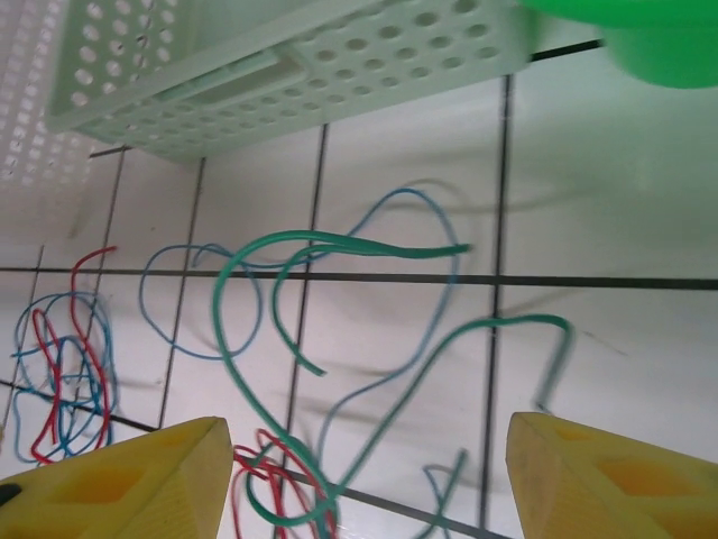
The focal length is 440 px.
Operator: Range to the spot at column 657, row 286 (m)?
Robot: 0.156 m.
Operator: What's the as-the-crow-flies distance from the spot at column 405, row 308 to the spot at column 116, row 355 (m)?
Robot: Close to 0.221 m.
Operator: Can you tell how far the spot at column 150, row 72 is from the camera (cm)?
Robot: Maybe 29.5 cm.
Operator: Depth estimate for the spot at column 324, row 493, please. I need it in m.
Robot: It's 0.205 m away.
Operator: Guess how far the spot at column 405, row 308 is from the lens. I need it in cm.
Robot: Approximately 20.3 cm.
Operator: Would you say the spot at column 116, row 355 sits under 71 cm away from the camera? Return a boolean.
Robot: True
